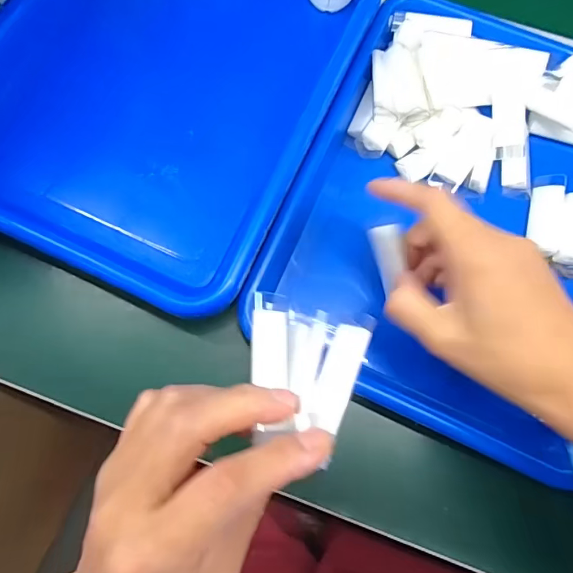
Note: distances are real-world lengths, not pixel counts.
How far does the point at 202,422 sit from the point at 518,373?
0.505 ft

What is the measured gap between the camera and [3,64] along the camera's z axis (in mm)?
313

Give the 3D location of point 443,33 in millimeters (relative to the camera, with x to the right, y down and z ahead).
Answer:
(129, -209, 349)

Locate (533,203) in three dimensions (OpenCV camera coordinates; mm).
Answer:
(192, -66, 347)

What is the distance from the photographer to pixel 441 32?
34.9cm

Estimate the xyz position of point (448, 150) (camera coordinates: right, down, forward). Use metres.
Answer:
(0.126, -0.107, 0.341)

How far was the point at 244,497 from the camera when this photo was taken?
6.72 inches

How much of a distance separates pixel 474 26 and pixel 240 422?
1.190 ft

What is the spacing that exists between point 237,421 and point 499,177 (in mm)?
287

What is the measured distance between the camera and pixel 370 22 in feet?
1.130

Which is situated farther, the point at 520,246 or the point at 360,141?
the point at 360,141

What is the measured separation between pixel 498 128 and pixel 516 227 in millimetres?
78

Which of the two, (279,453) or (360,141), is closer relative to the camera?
(279,453)

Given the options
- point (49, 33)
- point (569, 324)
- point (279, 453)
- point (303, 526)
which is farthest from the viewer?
point (303, 526)

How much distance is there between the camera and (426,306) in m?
0.252

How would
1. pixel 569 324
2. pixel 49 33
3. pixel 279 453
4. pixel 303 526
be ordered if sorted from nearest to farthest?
1. pixel 279 453
2. pixel 569 324
3. pixel 49 33
4. pixel 303 526

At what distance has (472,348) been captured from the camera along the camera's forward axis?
9.26 inches

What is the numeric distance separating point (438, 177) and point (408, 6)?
15.7 cm

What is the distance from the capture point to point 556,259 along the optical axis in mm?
330

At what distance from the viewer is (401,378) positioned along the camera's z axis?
322mm

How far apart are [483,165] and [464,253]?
5.76 inches

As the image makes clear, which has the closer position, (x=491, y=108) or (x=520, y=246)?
(x=520, y=246)

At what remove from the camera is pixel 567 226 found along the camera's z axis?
1.090 feet
